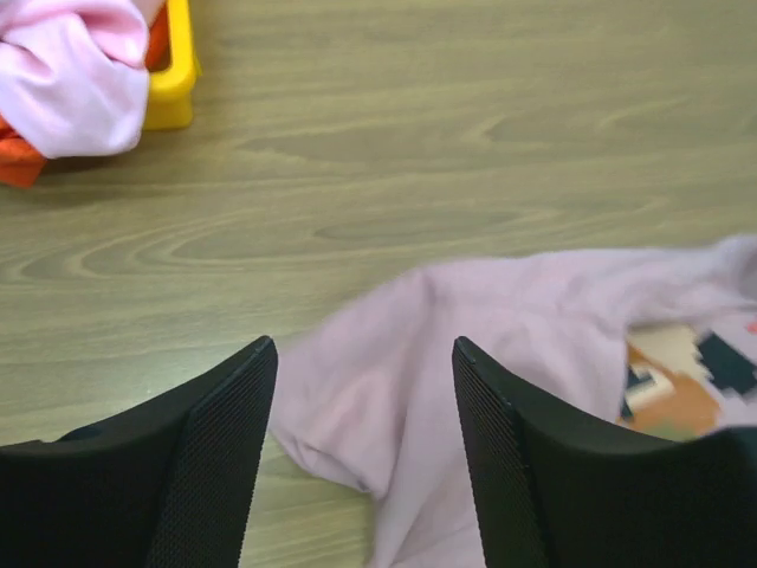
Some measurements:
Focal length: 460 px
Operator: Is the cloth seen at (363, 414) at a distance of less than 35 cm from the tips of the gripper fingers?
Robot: Yep
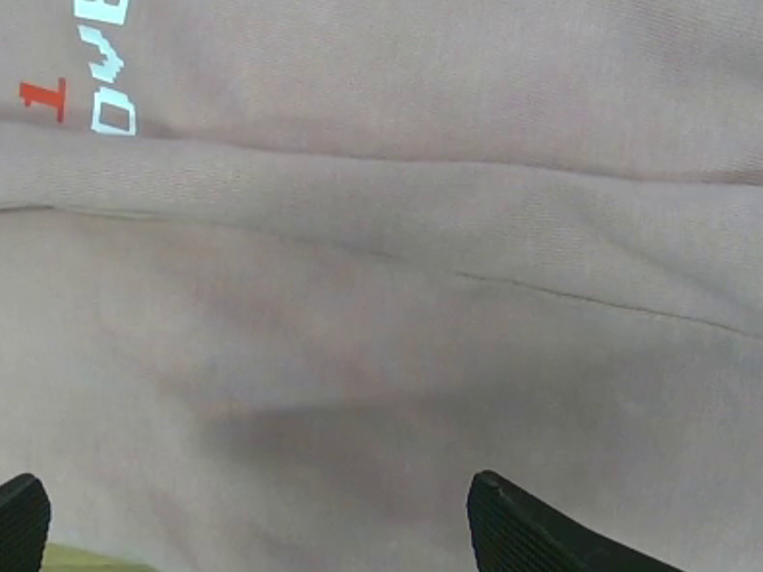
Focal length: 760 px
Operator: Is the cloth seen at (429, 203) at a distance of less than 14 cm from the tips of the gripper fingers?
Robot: Yep
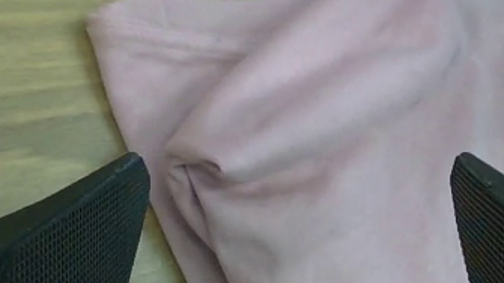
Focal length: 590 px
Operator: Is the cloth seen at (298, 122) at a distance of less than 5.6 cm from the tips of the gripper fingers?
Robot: Nope
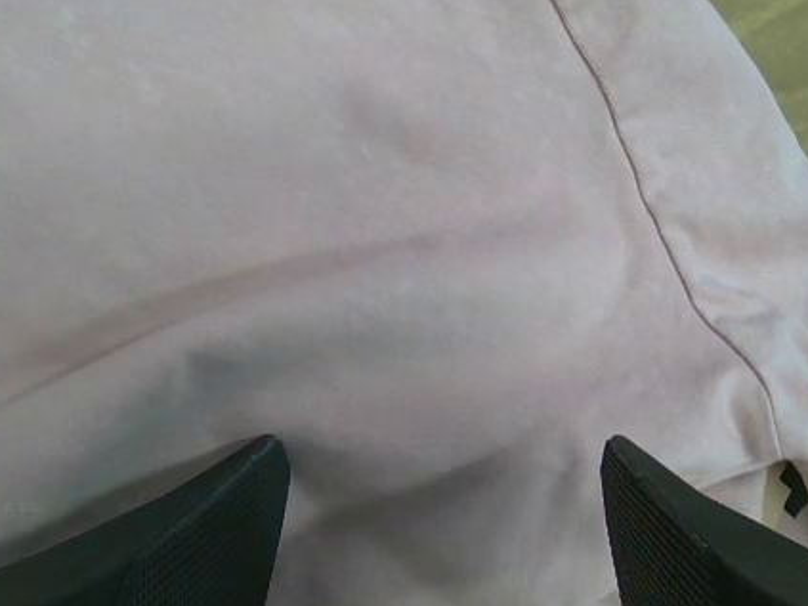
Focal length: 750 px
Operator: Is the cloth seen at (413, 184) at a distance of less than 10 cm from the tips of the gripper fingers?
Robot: Yep
